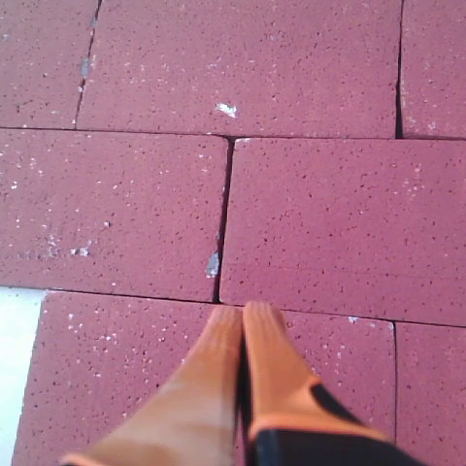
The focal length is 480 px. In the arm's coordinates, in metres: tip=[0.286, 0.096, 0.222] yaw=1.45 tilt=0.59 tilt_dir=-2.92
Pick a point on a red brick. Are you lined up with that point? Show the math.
Red brick: at (303, 67)
Spot straight below the gripper: (306, 323)
Offset right in the image ≈ -0.002 m
Offset up in the image ≈ 0.182 m
Image right, in the arm's axes = (cos(yaw), sin(yaw)) = (cos(1.45), sin(1.45)) = (0.121, 0.993)
Image up, in the arm's axes = (-sin(yaw), cos(yaw)) = (-0.993, 0.121)
Move = offset right × image right + offset up × image up = -0.002 × (0.121, 0.993) + 0.182 × (-0.993, 0.121) = (-0.181, 0.020) m
Target = tip + move = (0.286, 0.096) + (-0.181, 0.020) = (0.105, 0.116) m
Length of the move = √((-0.181)² + 0.020²) = 0.182 m
Lined up (within 0.02 m)? 0.182 ≥ 0.02, so no
